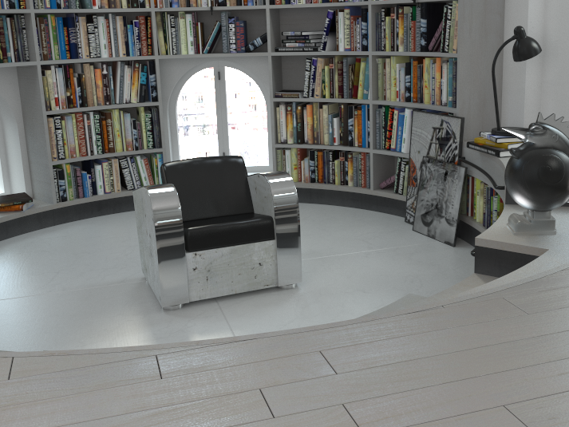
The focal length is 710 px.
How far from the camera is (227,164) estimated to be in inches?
174

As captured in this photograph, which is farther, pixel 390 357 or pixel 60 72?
pixel 60 72

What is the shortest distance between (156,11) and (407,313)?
4.54 m

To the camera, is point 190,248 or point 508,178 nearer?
point 508,178

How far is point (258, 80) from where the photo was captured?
641cm

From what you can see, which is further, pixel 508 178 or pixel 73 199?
pixel 73 199

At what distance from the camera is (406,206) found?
5.36 m

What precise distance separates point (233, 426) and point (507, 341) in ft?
2.47

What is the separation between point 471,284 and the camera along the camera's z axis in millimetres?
3131

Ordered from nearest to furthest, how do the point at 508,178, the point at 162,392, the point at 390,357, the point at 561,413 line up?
the point at 561,413, the point at 162,392, the point at 390,357, the point at 508,178

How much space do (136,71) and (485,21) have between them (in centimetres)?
284

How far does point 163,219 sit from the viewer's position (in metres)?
3.78

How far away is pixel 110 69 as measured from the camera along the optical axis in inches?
228

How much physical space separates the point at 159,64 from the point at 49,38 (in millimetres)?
992

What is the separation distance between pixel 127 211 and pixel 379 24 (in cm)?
260

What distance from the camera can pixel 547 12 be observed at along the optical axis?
175 inches

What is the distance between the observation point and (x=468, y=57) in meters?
4.69

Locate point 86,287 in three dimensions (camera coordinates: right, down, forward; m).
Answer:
(-1.18, 0.44, 4.33)

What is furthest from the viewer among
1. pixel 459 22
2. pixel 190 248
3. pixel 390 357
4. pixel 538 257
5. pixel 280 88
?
pixel 280 88

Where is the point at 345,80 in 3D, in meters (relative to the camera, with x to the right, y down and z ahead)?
(0.49, -1.08, 5.69)

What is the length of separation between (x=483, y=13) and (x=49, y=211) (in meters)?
3.59

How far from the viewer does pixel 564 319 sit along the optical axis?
6.23 feet

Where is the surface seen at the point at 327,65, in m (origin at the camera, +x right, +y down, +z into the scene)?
(0.36, -1.22, 5.80)
